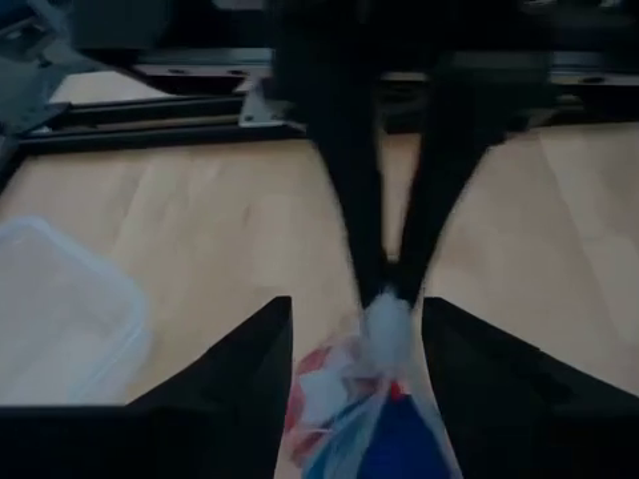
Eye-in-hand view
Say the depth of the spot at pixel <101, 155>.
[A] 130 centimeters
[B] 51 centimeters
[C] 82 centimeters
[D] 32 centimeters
[B]
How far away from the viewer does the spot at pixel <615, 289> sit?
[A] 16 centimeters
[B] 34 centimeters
[B]
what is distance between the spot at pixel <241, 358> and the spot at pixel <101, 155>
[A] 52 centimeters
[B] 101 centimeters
[A]
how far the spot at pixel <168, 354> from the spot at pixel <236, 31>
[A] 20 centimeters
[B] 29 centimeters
[B]
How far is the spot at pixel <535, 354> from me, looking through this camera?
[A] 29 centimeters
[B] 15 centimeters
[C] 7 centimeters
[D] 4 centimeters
[C]
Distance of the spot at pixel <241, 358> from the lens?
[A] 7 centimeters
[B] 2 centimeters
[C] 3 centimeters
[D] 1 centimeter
[A]
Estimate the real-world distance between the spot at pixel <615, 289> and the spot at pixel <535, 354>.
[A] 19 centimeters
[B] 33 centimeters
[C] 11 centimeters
[B]
